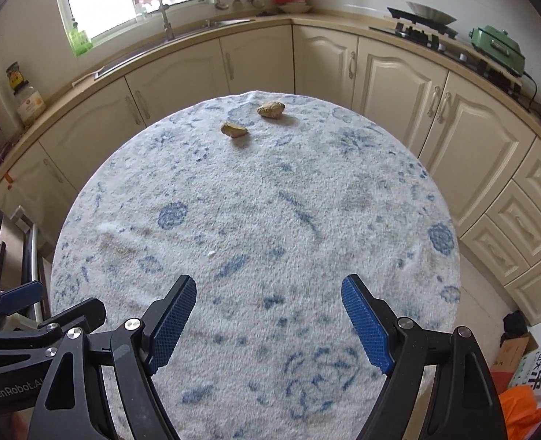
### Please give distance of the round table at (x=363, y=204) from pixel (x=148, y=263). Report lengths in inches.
9

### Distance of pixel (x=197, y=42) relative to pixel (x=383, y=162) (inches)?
34

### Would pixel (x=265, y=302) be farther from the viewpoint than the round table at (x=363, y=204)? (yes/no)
No

